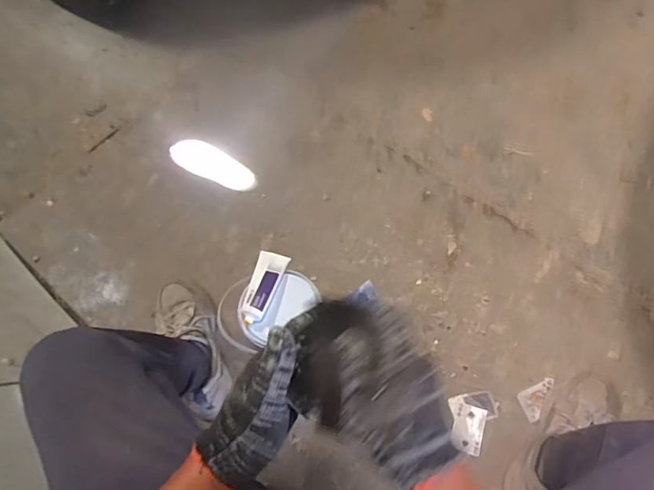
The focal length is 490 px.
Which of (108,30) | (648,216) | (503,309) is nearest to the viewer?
(503,309)

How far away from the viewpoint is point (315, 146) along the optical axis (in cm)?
114.3

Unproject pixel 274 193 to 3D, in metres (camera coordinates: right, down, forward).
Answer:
(-0.112, -0.112, 1.068)

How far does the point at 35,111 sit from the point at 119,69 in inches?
7.94

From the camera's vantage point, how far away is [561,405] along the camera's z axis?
81.7cm

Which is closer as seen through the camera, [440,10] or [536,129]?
[536,129]

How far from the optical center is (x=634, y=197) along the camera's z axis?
3.559 ft

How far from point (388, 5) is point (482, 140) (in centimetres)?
47.0

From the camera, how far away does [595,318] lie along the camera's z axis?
95.2 cm

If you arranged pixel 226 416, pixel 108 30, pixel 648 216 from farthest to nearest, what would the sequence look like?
pixel 108 30 > pixel 648 216 > pixel 226 416

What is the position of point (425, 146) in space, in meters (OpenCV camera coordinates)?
(0.232, -0.230, 1.143)

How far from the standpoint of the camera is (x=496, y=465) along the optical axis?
0.818m

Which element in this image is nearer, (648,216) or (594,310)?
(594,310)

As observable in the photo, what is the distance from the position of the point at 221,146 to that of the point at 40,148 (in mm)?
369

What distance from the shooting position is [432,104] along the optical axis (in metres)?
1.193

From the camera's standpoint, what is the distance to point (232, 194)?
106.3 cm

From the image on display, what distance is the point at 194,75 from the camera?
3.969 ft

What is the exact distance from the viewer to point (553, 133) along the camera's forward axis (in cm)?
115.6

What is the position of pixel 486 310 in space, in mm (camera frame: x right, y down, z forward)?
(315, 128, 956)

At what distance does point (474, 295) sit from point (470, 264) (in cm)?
7.0

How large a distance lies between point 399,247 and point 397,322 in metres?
0.675

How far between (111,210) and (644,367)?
3.471ft
